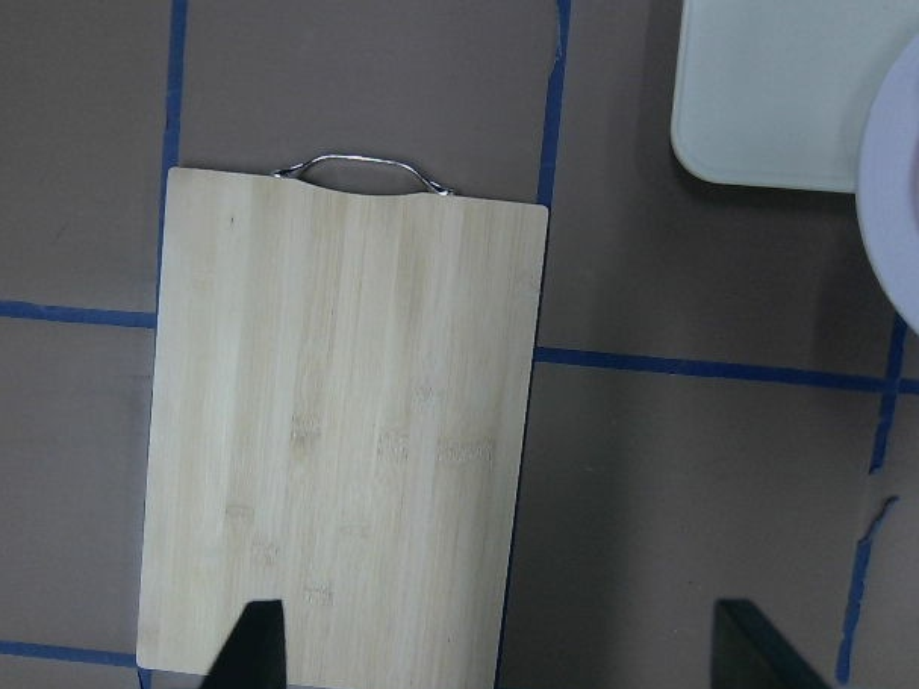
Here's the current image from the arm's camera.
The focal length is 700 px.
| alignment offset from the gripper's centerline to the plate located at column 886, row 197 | right: 21.2 cm, up: 12.0 cm |
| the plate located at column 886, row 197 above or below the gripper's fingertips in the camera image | above |
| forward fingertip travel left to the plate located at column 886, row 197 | 21.0 cm |
